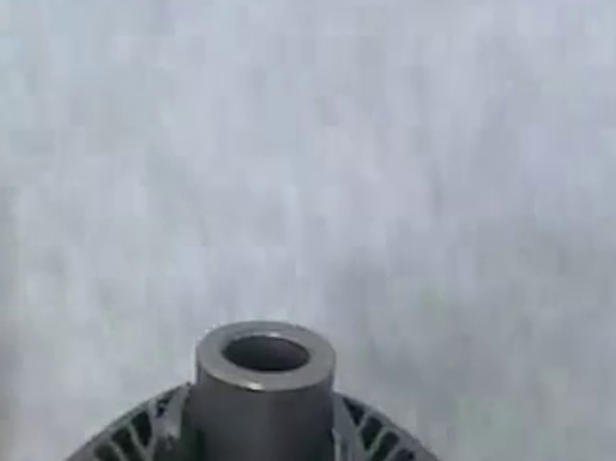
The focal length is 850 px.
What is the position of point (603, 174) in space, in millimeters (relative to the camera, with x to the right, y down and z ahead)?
(107, -20, 309)

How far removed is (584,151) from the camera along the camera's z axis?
31.2 centimetres

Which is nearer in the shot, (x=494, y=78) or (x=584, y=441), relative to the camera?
(x=584, y=441)

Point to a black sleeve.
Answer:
[262, 456]

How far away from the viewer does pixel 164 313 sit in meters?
0.26

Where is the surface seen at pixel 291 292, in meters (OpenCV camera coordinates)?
(-0.005, 0.020, 0.268)

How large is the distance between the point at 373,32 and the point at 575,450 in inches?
6.69

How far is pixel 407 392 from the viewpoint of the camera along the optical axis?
0.26 metres

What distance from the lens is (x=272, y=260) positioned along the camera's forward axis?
0.896 feet

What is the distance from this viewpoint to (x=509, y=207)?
0.977ft

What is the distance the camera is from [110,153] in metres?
0.29

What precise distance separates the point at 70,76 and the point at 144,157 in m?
0.04

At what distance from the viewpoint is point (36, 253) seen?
0.878 ft

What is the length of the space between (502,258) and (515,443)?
0.07 metres

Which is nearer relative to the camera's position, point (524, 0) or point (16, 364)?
point (16, 364)

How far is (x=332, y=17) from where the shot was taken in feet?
1.08

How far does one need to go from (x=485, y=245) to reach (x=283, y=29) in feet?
0.37
